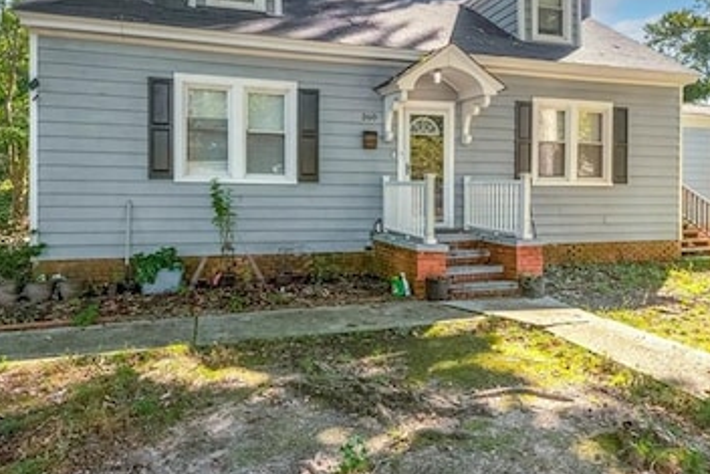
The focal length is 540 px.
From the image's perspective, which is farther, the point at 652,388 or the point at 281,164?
the point at 281,164

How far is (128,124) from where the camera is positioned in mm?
7256

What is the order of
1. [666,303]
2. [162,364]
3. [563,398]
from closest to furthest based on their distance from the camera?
[563,398] → [162,364] → [666,303]

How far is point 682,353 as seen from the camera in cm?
493

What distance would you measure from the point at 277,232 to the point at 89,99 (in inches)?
122

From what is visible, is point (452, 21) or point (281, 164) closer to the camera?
point (281, 164)

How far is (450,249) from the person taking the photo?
314 inches

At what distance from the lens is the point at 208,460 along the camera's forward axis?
308 cm

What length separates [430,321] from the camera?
19.7ft

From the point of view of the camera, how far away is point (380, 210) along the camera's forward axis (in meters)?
8.55

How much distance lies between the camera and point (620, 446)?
323cm

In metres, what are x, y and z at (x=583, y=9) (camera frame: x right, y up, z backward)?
(5.01, 5.00, -11.44)

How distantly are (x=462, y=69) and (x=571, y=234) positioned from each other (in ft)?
12.2

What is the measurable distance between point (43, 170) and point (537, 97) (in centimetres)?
755

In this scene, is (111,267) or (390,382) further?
(111,267)

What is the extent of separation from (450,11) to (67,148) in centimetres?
733

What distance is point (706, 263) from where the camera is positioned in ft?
32.6

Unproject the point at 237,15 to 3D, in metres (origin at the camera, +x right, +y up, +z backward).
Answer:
(-1.76, 3.33, -7.86)

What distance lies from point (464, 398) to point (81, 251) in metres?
5.61

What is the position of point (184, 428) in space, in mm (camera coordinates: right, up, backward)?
(-1042, -1154, -3465)

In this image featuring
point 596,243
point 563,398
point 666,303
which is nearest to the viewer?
point 563,398

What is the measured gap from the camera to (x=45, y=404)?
3824 mm

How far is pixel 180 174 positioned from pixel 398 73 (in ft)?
11.9
